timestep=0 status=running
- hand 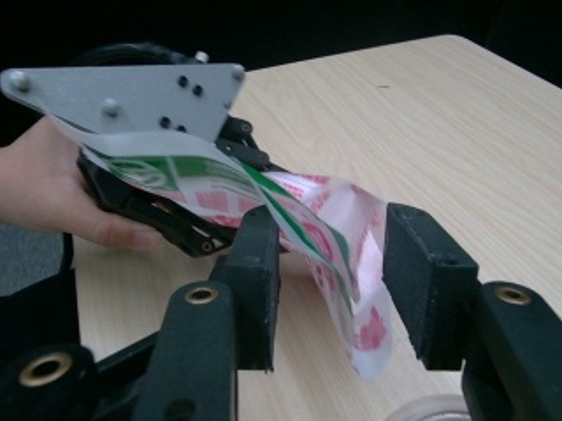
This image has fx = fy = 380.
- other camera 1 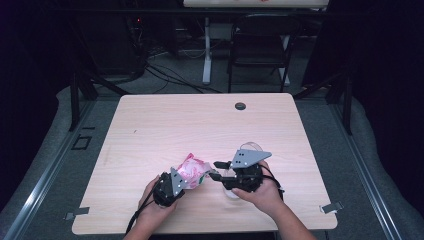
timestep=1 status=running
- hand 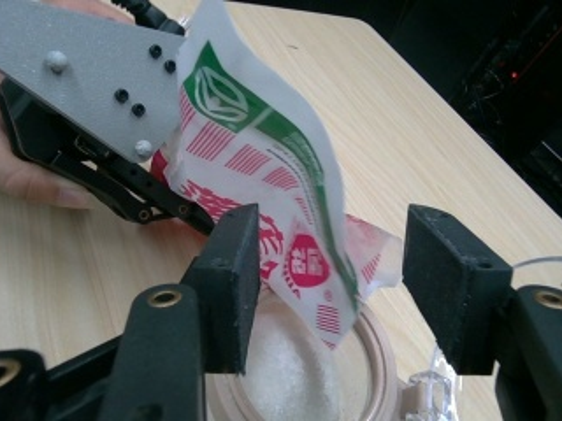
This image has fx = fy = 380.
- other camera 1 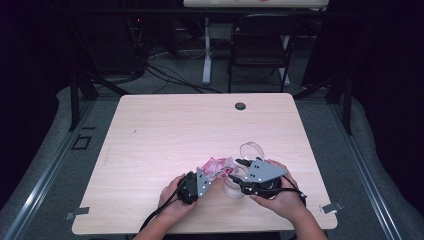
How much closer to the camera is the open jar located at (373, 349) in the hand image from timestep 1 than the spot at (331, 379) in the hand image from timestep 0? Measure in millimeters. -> 69 mm
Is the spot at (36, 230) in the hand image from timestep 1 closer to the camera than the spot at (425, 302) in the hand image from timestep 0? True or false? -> false
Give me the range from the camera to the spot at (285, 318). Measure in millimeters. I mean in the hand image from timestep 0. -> 265 mm
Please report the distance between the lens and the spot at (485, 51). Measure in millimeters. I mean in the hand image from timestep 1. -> 1482 mm
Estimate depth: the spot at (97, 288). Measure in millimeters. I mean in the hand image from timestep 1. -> 237 mm
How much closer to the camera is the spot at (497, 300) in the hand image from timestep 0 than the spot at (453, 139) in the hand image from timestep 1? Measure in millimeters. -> 443 mm
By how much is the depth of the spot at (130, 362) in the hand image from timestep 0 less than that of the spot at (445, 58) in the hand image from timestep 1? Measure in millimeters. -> 1424 mm
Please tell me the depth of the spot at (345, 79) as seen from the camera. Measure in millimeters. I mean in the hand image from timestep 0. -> 503 mm
